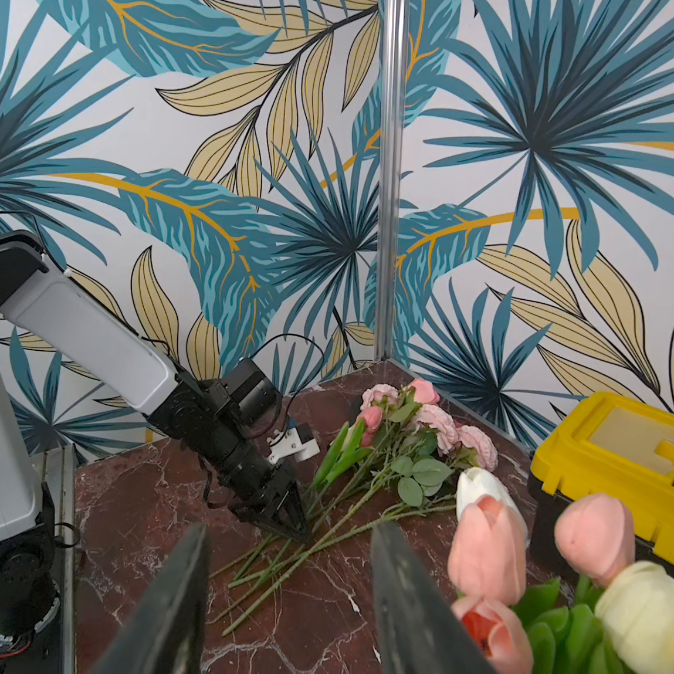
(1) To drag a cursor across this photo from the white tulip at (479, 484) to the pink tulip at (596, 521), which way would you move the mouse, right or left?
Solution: Right.
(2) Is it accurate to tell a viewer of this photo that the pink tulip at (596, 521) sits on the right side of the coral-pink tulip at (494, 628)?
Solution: Yes.
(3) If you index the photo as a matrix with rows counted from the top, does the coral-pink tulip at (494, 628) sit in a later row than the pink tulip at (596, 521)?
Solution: Yes.
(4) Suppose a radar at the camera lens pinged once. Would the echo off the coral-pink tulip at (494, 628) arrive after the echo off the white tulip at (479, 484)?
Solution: No.
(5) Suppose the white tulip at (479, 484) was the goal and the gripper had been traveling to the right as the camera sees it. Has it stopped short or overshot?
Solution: Stopped short.
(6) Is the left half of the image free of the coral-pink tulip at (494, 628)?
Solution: Yes.
